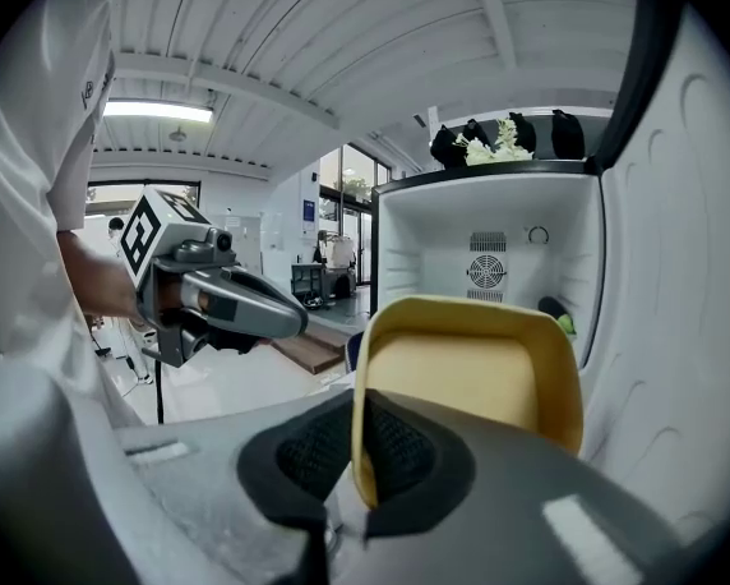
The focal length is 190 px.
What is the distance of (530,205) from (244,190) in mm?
4059

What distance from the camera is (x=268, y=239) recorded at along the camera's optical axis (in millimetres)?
3340

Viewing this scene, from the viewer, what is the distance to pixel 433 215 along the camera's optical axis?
0.46 m

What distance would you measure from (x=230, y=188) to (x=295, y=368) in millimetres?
3250

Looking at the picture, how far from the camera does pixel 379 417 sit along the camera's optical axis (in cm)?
8.6

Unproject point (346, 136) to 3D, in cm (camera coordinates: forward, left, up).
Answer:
(208.3, 23.2, 201.4)

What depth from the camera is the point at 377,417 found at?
8.8cm

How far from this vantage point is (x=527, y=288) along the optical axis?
1.263 ft

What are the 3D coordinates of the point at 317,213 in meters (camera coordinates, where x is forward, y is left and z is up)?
(4.248, 1.112, 1.834)

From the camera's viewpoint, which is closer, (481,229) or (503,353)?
(503,353)

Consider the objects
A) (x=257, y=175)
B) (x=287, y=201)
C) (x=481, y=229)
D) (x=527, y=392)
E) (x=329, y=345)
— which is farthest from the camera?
(x=287, y=201)

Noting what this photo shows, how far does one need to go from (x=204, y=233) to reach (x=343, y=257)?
15.967ft

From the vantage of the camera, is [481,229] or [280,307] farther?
[481,229]

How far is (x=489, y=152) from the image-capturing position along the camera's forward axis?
11.08 inches

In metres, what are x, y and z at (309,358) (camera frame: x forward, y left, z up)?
(2.017, 0.610, -0.725)

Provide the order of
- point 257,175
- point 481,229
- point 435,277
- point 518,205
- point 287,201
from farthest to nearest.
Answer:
point 287,201 → point 257,175 → point 435,277 → point 481,229 → point 518,205

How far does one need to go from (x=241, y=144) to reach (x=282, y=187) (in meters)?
1.27

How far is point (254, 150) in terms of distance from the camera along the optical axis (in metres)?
2.50

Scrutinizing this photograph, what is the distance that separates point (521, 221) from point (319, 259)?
4277mm

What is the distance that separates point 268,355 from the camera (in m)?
2.22

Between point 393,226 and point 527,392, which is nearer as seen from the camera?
point 527,392

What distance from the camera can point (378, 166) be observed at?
573.4 cm

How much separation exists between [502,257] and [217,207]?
3848 mm
